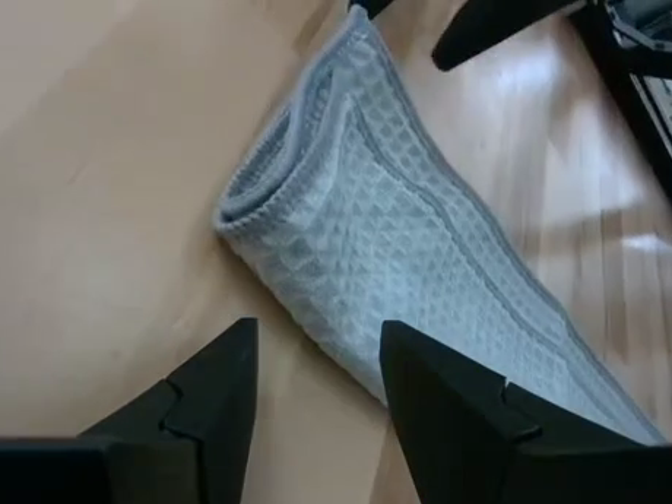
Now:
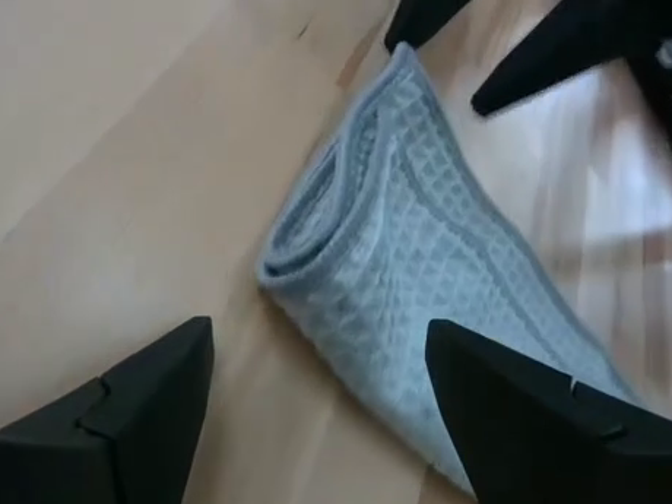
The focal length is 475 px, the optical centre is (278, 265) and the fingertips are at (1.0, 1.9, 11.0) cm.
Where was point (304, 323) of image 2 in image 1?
[261, 268]
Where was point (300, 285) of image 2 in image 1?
[254, 227]
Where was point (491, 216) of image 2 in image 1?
[450, 179]
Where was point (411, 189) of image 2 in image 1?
[367, 148]
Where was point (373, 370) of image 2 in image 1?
[331, 315]
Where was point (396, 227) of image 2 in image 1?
[353, 183]
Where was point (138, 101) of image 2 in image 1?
[90, 53]
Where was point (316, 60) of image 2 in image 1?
[272, 24]
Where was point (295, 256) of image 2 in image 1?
[250, 201]
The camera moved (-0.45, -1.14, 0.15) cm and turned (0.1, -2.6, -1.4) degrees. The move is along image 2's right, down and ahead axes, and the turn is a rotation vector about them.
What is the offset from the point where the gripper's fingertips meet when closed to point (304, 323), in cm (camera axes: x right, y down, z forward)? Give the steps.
Same point in image 1: (261, 268)
Lens distortion: small
Without the rotation = (261, 268) rotated by (-0.1, 2.6, 1.4) degrees = (282, 269)
Disparity in y = 269 - 323 = -54 px
Pixels from centre = 269 - 265 = 4 px
Depth = (focal length * move down - pixels from centre * move ahead) / disparity = (475 * (-1.14) - 4 * 0.15) / (-54) = (-541.5 - 0.6) / (-54) = -542.1 / (-54) = 10.0 cm
Right of the camera = (x - centre x) * depth / focal length = (304 - 278) * 10.0 / 475 = 0.5 cm
Down from the camera = (y - centre y) * depth / focal length = (323 - 265) * 10.0 / 475 = 1.2 cm
From the fingertips = (right, down, depth) - fingertips = (0.5, 1.2, 10.0) - (1.0, 1.9, 11.0) = (-0.5, -0.7, -1.0) cm
Would closing now pinch that exact spot? yes
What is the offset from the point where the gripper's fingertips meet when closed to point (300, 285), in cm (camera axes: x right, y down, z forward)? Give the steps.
Same point in image 1: (254, 227)
Lens distortion: small
Without the rotation = (254, 227) rotated by (-0.1, 2.6, 1.4) degrees = (276, 228)
Disparity in y = 228 - 285 = -57 px
Pixels from centre = 228 - 265 = -37 px
Depth = (focal length * move down - pixels from centre * move ahead) / disparity = (475 * (-1.14) - (-37) * 0.15) / (-57) = (-541.5 - (-5.55)) / (-57) = -535.95 / (-57) = 9.4 cm
Right of the camera = (x - centre x) * depth / focal length = (300 - 278) * 9.4 / 475 = 0.4 cm
Down from the camera = (y - centre y) * depth / focal length = (285 - 265) * 9.4 / 475 = 0.4 cm
From the fingertips = (right, down, depth) - fingertips = (0.4, 0.4, 9.4) - (1.0, 1.9, 11.0) = (-0.6, -1.5, -1.6) cm
Would closing now pinch that exact spot? no
